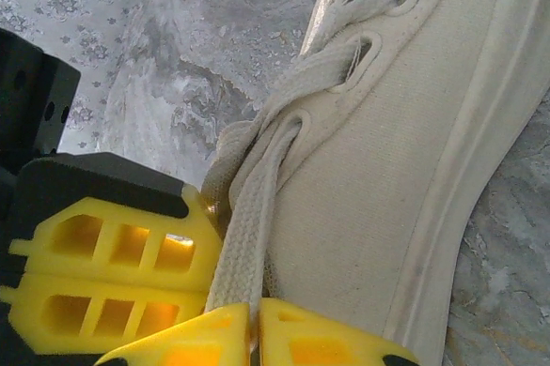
In standard image pixel coordinates, would the check x(the cream sneaker) < x(the sole) pass?
(A) no
(B) yes
B
If you're looking at the cream sneaker in the image and want to look at the sole next, which way do you shift your gaze, left or right?
(A) right
(B) left
A
